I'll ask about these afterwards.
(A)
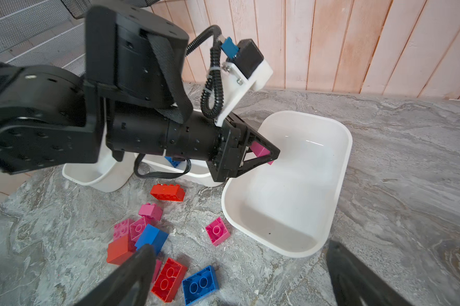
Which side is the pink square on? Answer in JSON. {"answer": "left"}
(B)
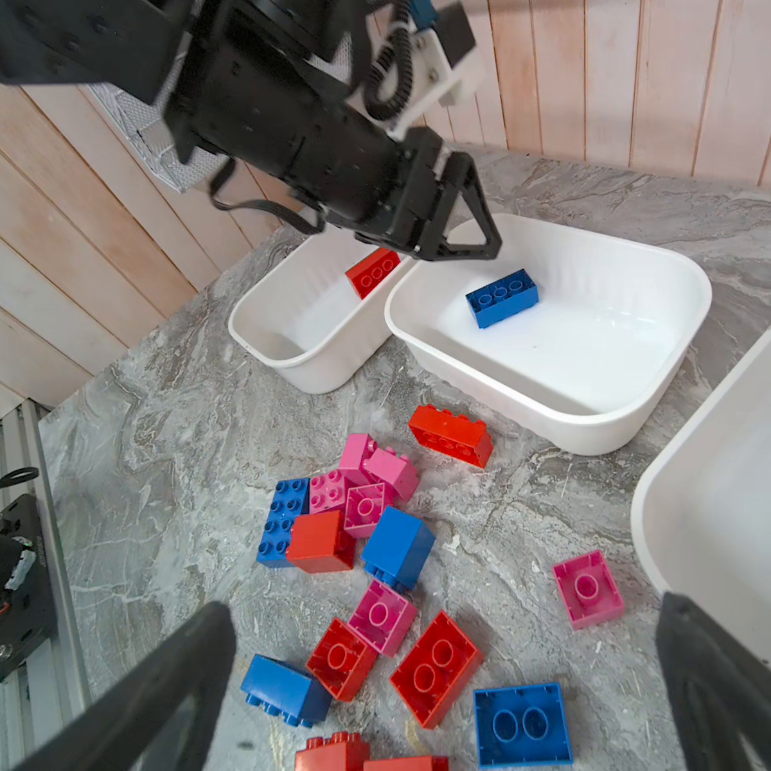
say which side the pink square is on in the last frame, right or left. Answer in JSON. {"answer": "right"}
